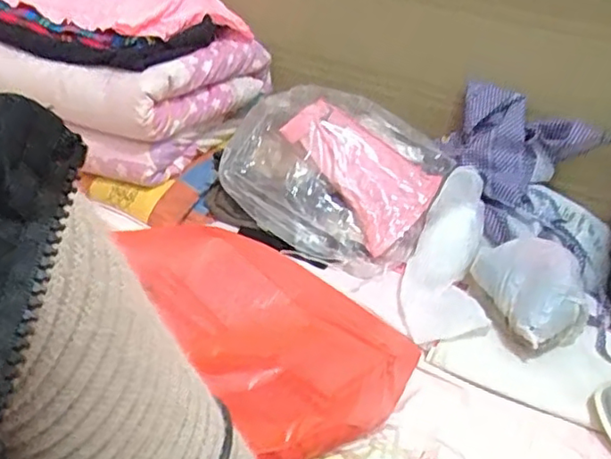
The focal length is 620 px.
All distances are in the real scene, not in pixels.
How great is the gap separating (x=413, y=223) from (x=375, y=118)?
0.794ft

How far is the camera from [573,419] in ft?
2.723

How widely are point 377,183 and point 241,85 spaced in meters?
0.390

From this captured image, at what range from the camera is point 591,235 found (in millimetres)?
1092

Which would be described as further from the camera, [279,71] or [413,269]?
[279,71]

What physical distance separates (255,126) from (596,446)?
0.821 meters

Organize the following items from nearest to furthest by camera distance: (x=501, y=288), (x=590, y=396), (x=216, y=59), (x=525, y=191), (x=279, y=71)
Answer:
(x=590, y=396)
(x=501, y=288)
(x=525, y=191)
(x=216, y=59)
(x=279, y=71)

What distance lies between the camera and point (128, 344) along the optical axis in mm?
248

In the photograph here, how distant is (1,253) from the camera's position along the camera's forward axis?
14.6cm

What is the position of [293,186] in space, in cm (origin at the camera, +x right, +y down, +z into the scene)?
(-2.2, -8.1, 116.5)

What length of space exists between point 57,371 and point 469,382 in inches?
29.79

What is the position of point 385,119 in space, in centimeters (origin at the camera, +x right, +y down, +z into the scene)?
(16.2, -22.2, 126.8)

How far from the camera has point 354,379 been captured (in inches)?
27.31

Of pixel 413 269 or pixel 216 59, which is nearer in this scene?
pixel 413 269

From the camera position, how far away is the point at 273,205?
1.162 m

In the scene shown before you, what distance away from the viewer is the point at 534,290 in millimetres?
956

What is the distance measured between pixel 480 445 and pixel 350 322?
0.222 m

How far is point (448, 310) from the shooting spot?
0.997m

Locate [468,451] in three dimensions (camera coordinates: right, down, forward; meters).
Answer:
(0.204, 0.277, 0.778)

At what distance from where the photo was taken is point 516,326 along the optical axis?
3.063 ft

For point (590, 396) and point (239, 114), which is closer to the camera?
point (590, 396)

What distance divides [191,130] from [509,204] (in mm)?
618

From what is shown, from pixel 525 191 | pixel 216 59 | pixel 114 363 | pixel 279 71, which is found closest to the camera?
pixel 114 363
